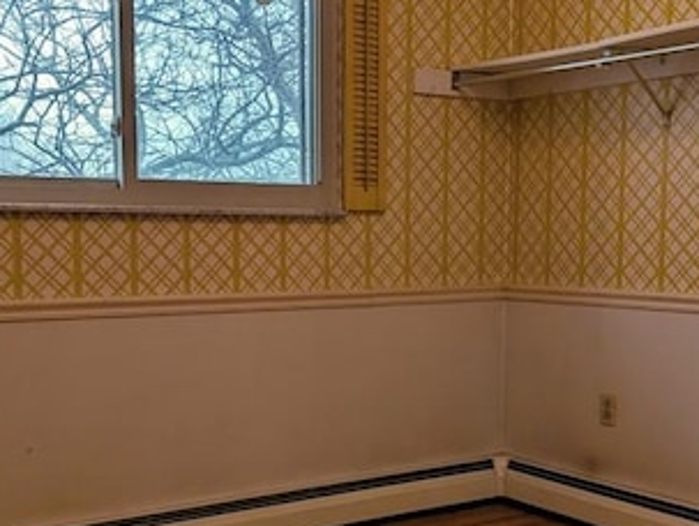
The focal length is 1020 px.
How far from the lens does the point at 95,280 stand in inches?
116

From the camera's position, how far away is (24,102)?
9.44ft

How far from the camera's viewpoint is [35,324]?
112 inches

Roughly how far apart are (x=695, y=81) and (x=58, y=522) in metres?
2.31

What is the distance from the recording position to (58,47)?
293 cm

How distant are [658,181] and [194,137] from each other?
147 cm

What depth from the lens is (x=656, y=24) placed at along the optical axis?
129 inches

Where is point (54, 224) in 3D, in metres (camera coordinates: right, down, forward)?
(-0.82, -0.10, 2.88)

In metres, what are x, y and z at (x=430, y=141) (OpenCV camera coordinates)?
(0.28, -0.42, 3.62)

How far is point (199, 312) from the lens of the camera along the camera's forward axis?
312 cm

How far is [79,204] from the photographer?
2.92m

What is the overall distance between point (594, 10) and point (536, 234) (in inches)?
31.0

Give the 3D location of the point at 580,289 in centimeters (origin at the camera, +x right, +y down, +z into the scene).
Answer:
(80, 9, 355)

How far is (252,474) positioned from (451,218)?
117 cm

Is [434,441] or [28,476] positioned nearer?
[28,476]

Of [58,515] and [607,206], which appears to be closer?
[58,515]

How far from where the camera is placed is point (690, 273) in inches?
124

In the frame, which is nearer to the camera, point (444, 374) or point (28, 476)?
point (28, 476)

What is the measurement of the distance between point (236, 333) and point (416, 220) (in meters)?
0.80

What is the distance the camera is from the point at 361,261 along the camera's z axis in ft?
11.4

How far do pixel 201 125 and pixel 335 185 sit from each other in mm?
497
